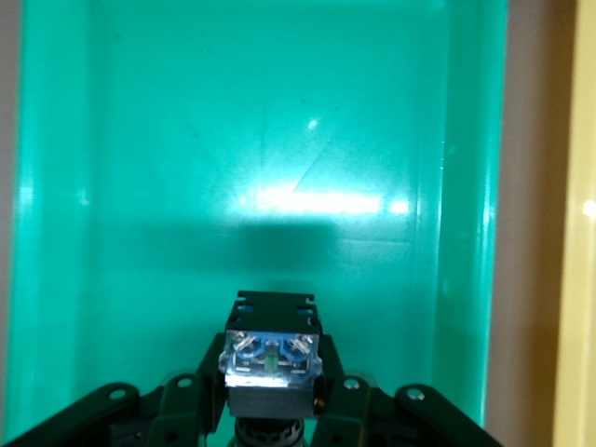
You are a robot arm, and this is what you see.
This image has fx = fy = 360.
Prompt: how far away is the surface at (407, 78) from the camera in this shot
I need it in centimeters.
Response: 20.9 centimeters.

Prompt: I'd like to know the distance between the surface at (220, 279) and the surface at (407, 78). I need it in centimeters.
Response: 16.0 centimeters.

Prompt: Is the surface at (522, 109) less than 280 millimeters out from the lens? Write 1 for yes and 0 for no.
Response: 1

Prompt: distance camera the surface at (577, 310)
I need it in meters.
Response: 0.182 meters.

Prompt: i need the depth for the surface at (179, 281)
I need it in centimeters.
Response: 21.0 centimeters.

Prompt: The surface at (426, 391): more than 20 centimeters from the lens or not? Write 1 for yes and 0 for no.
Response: 0

